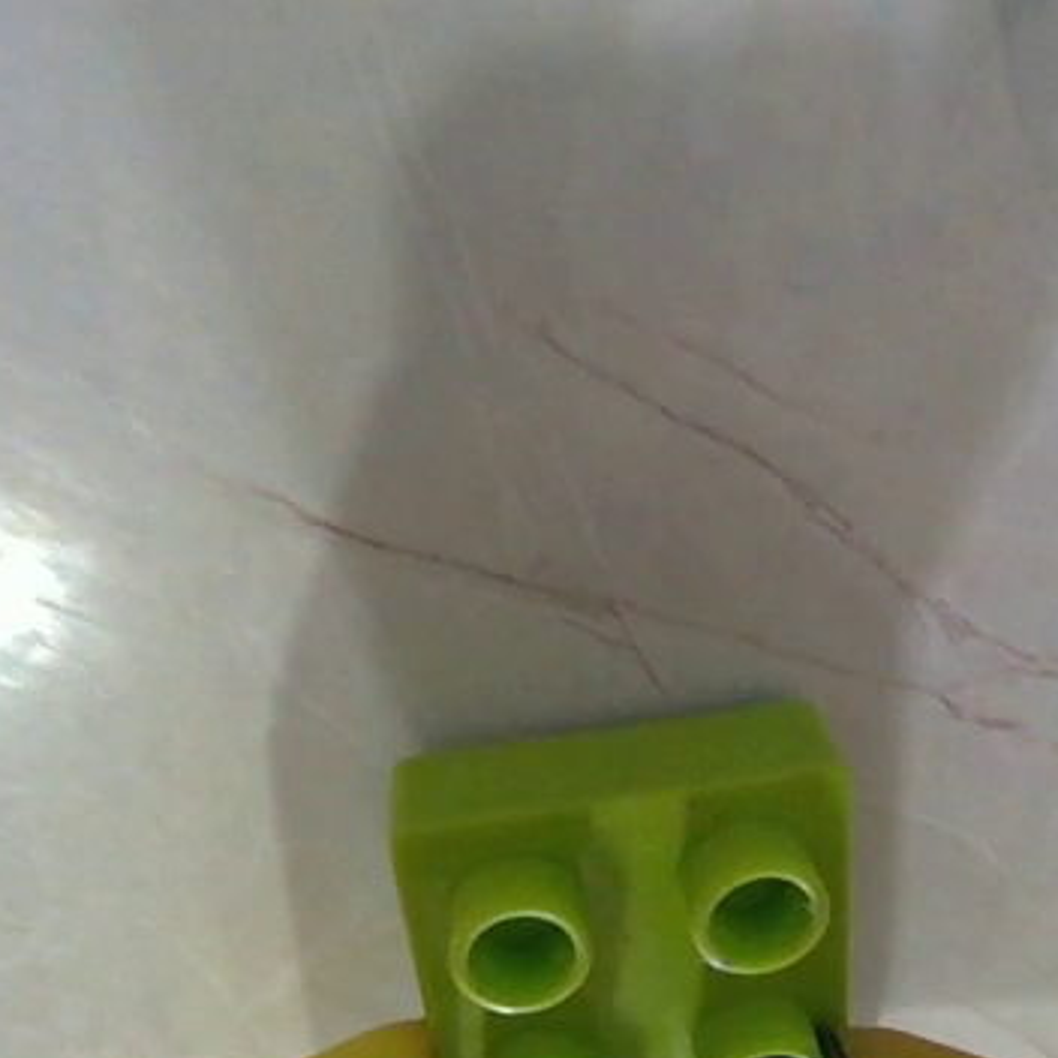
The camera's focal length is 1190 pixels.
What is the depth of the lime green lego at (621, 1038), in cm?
8.5
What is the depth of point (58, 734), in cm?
8.5
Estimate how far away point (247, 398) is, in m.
0.076
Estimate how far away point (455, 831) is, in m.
0.079
